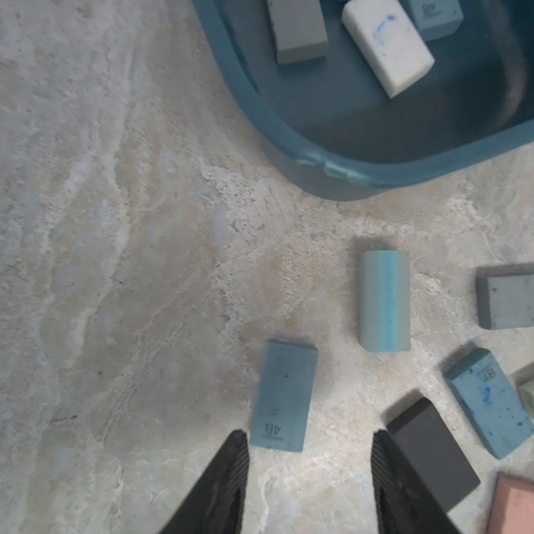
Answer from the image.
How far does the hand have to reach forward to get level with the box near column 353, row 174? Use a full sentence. Looking down the gripper's axis, the fingertips are behind the box near column 353, row 174 by 2.3cm.
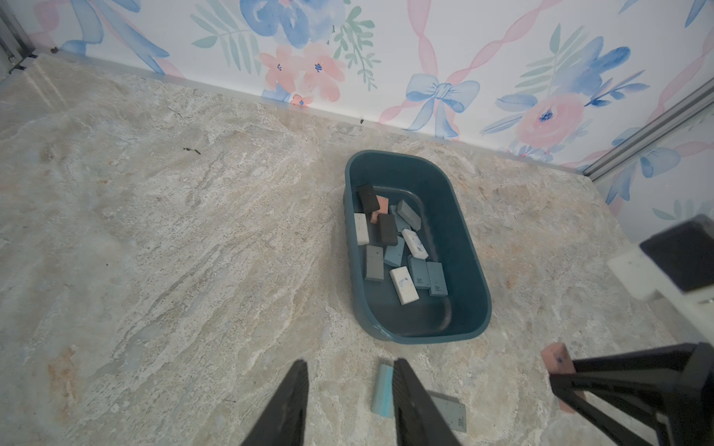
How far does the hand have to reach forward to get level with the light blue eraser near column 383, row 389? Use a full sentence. Looking down the gripper's axis, the fingertips are behind the light blue eraser near column 383, row 389 by 10.1cm.
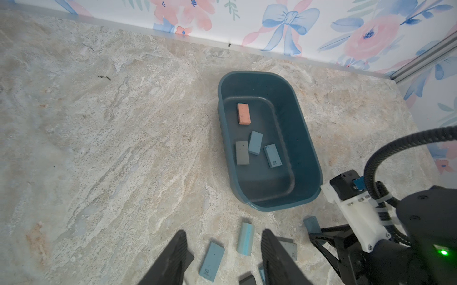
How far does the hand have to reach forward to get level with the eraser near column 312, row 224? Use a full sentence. Looking down the gripper's axis, the fingertips are behind the eraser near column 312, row 224 by 15.1cm.
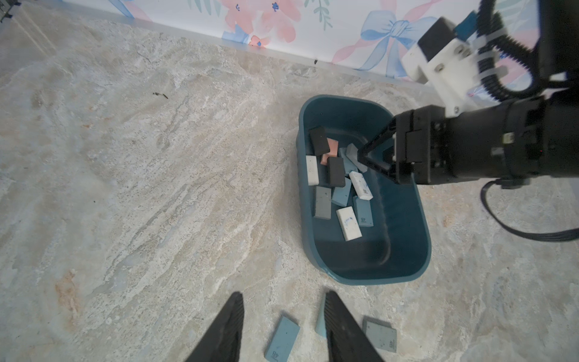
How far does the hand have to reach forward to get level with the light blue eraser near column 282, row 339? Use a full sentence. Looking down the gripper's axis, the fingertips are behind the light blue eraser near column 282, row 339 by 7.1cm.
